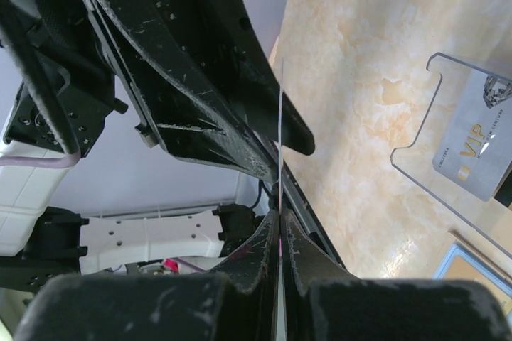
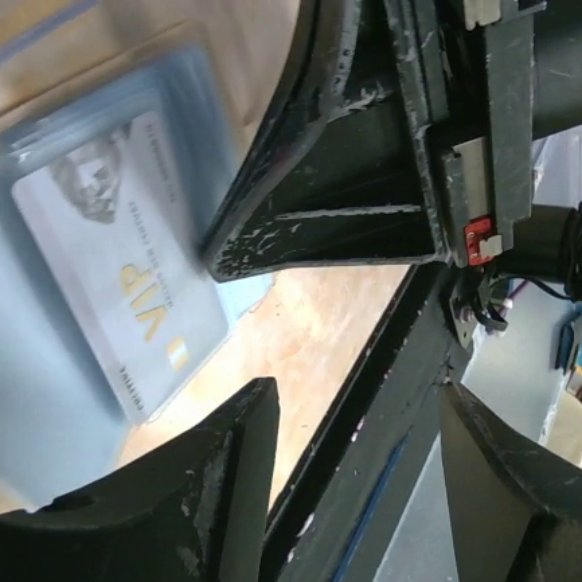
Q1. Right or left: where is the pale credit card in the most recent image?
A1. left

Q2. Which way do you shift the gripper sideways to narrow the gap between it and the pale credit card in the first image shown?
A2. right

